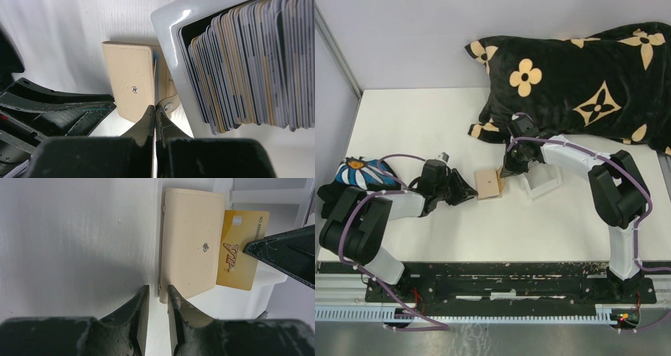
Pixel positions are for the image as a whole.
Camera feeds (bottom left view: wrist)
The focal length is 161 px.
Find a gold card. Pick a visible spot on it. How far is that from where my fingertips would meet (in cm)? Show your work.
Where the fingertips would meet: at (158, 287), depth ≈ 14.9 cm
Gold card: at (239, 252), depth ≈ 17.4 cm
Forward = object depth − fingertip depth = 17.4 − 14.9 = 2.5 cm
Right of the fingertips ≈ 8.9 cm
Down from the fingertips ≈ -3.5 cm
Distance = √(forward² + right² + down²) = √(2.5² + 8.9² + (-3.5)²) = 9.9 cm
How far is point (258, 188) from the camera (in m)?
0.176
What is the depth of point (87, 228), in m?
0.100
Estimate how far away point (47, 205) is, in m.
0.084
